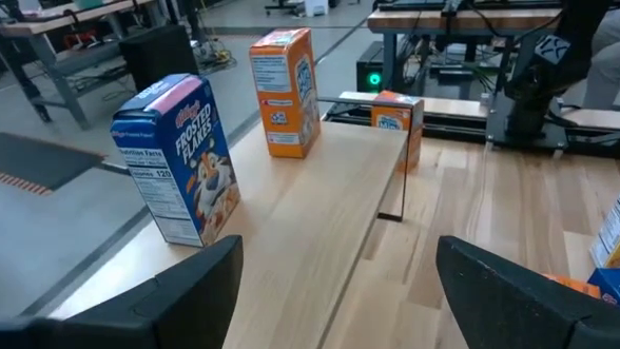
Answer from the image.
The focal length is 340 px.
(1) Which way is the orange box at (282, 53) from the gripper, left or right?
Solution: left
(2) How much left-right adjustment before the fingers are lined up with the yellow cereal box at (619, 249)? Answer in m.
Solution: 0.319 right
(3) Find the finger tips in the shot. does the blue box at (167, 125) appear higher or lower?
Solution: Higher
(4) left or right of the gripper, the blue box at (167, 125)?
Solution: left
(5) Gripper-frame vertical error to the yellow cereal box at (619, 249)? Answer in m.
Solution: 0.126 down
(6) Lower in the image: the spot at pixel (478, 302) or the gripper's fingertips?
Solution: The spot at pixel (478, 302)
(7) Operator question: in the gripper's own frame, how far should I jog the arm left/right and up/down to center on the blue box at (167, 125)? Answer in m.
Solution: 0.107 left, then 0.020 up
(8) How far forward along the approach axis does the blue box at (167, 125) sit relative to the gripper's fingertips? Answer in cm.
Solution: 12.8
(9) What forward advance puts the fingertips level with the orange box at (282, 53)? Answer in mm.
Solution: 239
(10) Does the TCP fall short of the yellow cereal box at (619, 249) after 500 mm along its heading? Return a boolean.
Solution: False
